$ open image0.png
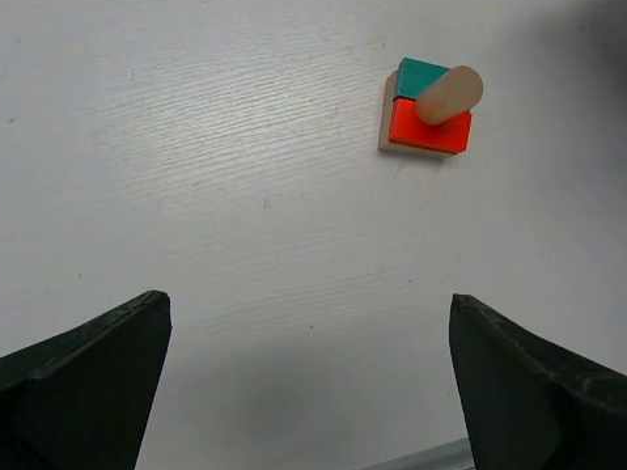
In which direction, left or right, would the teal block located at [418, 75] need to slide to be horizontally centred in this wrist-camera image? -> left
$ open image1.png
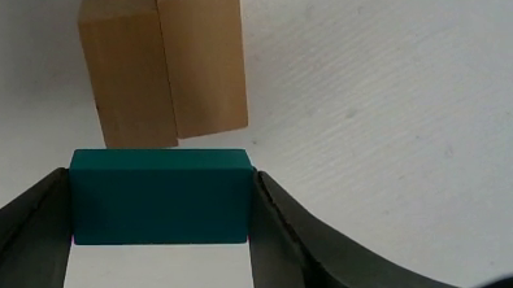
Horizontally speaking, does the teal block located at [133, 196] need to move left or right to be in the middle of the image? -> right
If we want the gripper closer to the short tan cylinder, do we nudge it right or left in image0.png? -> right
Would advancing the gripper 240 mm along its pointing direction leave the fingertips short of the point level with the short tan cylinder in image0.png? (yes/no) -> No.
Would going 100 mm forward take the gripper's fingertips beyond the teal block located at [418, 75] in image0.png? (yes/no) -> No.
